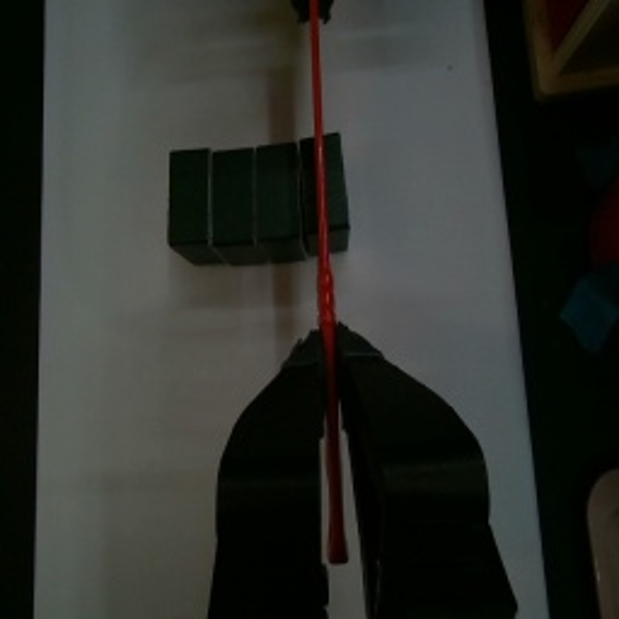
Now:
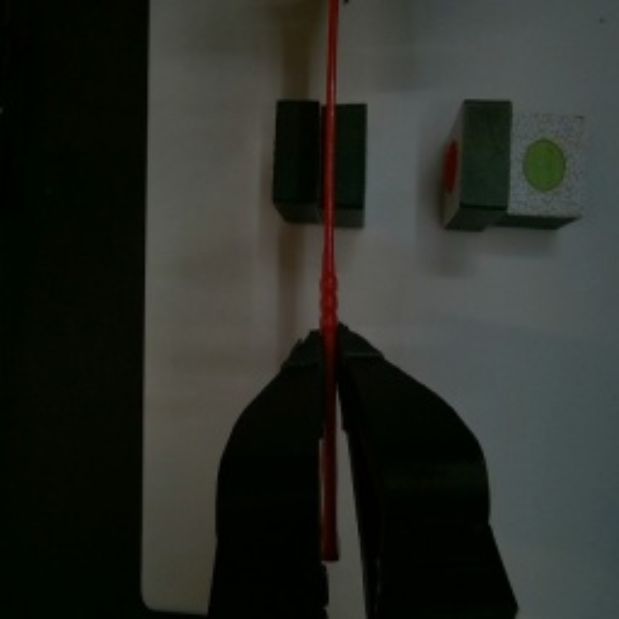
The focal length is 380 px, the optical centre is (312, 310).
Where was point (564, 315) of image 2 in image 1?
[451, 330]
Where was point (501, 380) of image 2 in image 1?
hidden
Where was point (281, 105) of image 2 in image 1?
[175, 155]
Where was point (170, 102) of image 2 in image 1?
[80, 159]
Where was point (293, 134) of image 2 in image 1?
[184, 180]
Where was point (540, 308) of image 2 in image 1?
[429, 325]
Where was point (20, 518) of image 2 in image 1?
out of view
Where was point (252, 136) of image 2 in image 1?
[158, 186]
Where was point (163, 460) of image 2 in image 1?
[72, 510]
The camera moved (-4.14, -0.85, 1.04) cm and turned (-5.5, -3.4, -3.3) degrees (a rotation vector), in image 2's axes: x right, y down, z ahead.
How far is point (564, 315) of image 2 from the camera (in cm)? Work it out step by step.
Same point in image 1: (451, 330)
Lens distortion: small
Without the rotation = (451, 330) rotated by (5.5, 3.4, 3.3) degrees = (477, 302)
Shift in x = 477 − 564 = -87 px
Pixels from centre = 477 − 312 = 165 px
Depth = (focal length × move right − pixels from centre × move ahead) ÷ shift = (380 × (-4.14) − 165 × 1.04) ÷ (-87) = (-1573.2 − 171.6) ÷ (-87) = -1744.8 ÷ (-87) = 20.1 cm
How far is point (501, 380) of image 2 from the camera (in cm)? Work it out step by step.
Same point in image 1: hidden, so can't triangulate
Depth by eye ≈ 19.6 cm
